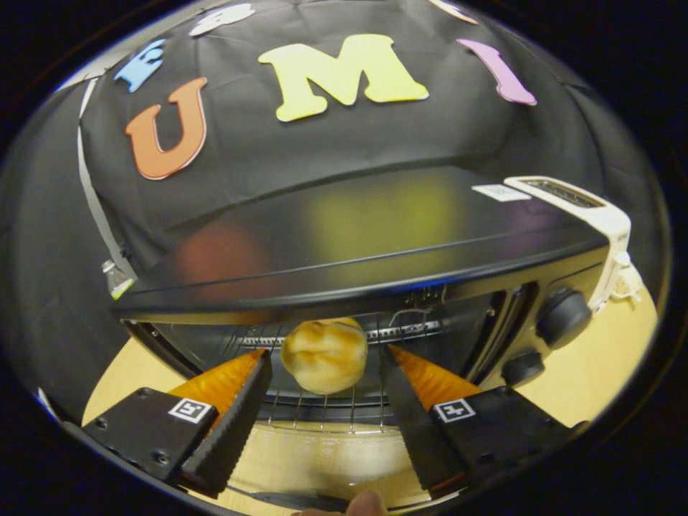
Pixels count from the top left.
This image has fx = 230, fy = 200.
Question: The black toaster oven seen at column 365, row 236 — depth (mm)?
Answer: ~113 mm.

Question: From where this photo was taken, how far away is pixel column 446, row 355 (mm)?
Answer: ~174 mm.

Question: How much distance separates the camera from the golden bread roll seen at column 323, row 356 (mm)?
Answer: ~133 mm.

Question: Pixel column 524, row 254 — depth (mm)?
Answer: ~68 mm.

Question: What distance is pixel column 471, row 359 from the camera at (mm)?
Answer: ~119 mm.

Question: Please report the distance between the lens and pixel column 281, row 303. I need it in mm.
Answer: ~80 mm.

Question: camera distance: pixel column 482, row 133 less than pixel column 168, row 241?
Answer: Yes.

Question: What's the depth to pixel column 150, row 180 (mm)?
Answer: ~417 mm.

